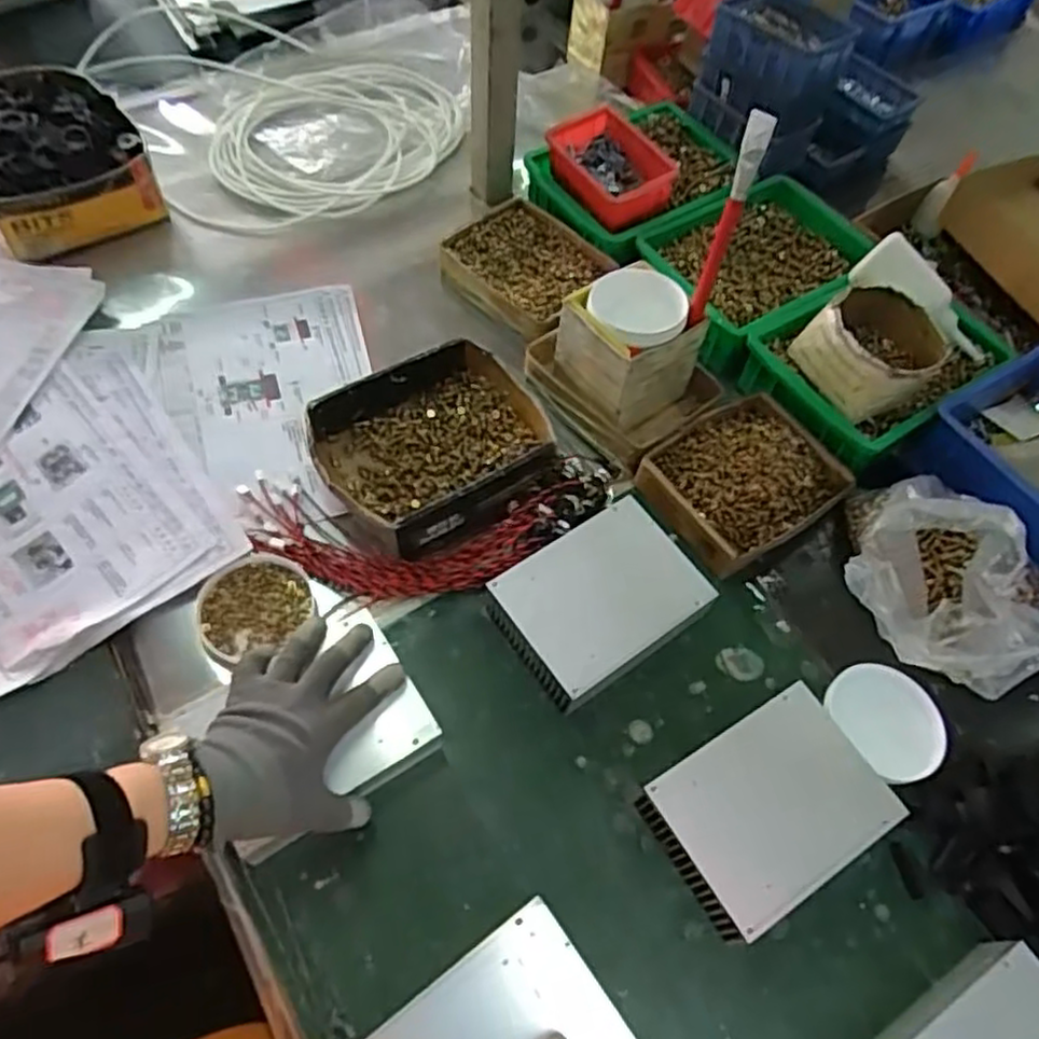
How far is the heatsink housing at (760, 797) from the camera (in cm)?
57.7
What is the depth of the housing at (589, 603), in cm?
66.0
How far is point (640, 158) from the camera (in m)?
0.873
